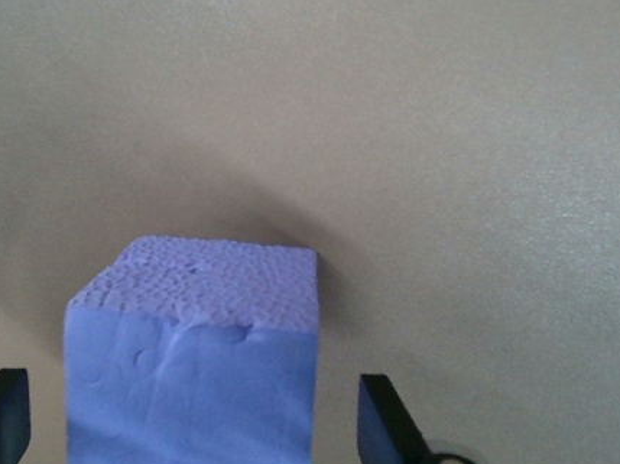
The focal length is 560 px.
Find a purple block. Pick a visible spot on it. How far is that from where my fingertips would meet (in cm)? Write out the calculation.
Where the fingertips would meet: at (194, 401), depth ≈ 16.4 cm
Purple block: at (191, 341), depth ≈ 12.7 cm
Forward = object depth - fingertip depth = 12.7 - 16.4 = -3.7 cm
Right of the fingertips ≈ 0.2 cm
Down from the fingertips ≈ -2.8 cm
Distance = sqrt(forward^2 + right^2 + down^2) = sqrt((-3.7)^2 + 0.2^2 + (-2.8)^2) = 4.6 cm
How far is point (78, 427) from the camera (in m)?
0.134
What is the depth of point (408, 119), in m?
0.166
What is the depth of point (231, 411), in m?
0.127
